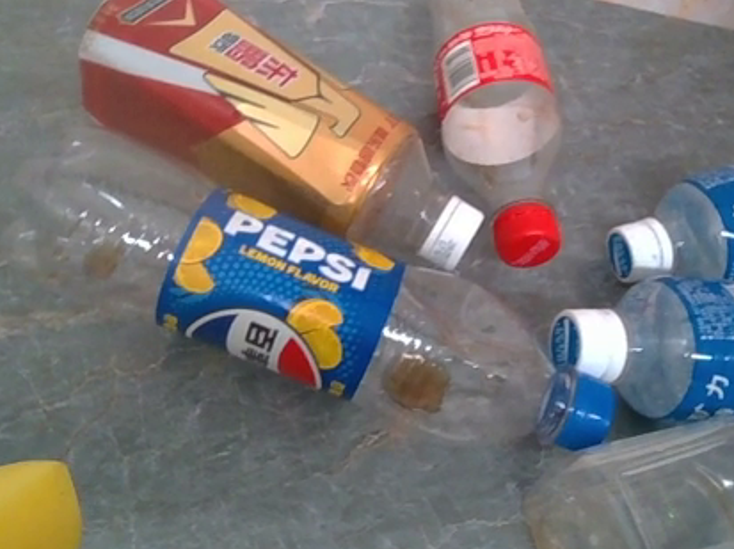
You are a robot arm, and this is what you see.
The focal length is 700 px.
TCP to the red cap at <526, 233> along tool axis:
8 in
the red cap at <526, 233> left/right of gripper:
Right
